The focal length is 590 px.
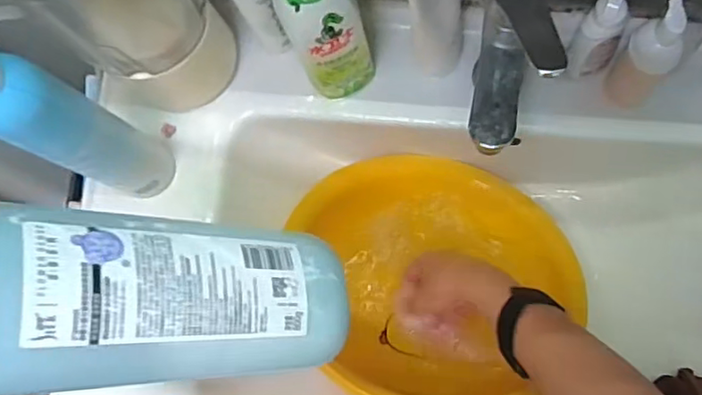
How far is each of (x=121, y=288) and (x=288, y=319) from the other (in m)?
0.090

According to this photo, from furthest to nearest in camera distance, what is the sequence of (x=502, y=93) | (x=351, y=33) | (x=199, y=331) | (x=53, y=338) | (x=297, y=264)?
(x=351, y=33)
(x=502, y=93)
(x=297, y=264)
(x=199, y=331)
(x=53, y=338)

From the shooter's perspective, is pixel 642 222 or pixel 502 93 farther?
pixel 642 222

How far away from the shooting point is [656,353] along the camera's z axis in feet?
2.034

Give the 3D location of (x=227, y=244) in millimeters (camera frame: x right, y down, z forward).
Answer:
(-67, 27, 353)

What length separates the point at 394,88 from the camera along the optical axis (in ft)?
2.170

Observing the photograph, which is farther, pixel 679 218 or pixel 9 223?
pixel 679 218

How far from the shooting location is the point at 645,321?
63.5cm

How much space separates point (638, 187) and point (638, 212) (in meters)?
0.030

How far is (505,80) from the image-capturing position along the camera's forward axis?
0.475 m

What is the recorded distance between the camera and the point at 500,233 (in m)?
0.672

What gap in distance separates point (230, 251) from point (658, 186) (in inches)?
19.75

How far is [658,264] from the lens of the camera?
0.624m

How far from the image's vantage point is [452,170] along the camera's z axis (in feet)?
2.218

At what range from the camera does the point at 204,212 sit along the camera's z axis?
0.651m

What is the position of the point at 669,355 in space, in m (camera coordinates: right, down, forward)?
(0.358, 0.177, 0.604)

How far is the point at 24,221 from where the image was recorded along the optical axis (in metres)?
0.303

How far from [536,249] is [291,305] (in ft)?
1.224

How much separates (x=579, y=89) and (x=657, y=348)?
30.8 cm

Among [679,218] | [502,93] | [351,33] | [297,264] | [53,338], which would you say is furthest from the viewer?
[679,218]

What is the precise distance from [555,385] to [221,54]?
462 mm

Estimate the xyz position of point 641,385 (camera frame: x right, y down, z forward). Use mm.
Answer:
(199, 129, 371)

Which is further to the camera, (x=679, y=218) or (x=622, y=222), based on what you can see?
(x=622, y=222)
